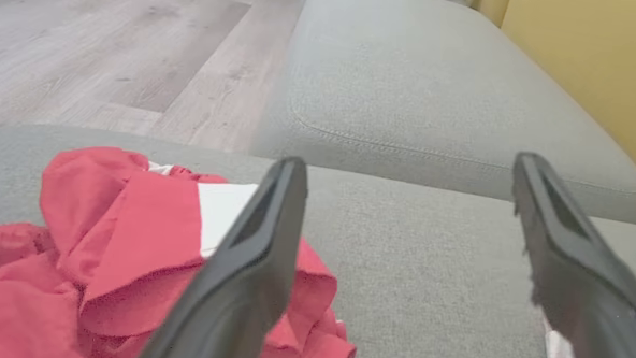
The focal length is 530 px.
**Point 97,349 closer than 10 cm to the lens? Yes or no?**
No.

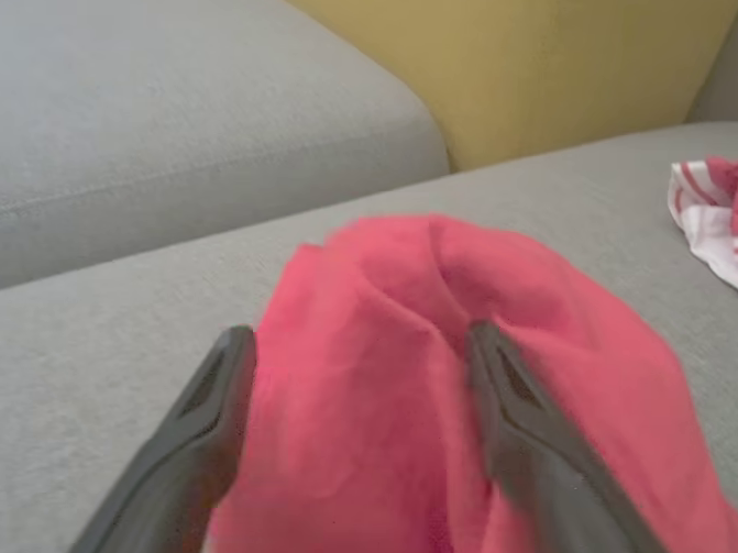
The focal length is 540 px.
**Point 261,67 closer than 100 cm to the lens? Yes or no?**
Yes.

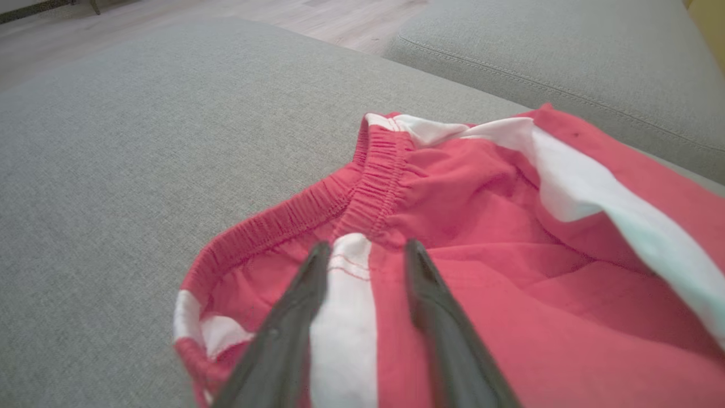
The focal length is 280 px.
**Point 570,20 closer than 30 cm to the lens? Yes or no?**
No.

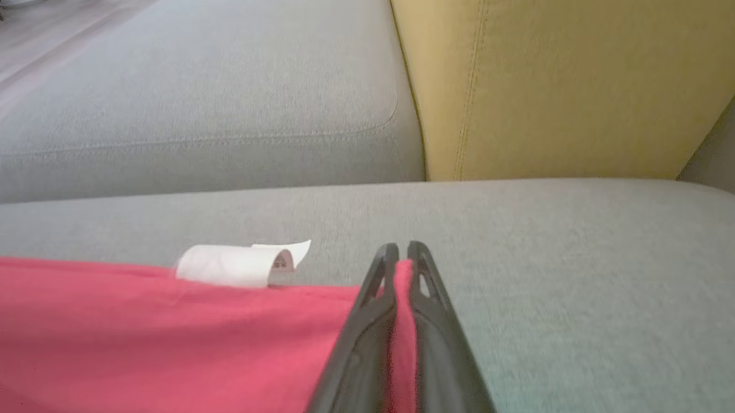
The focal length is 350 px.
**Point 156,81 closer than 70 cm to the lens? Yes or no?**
Yes.

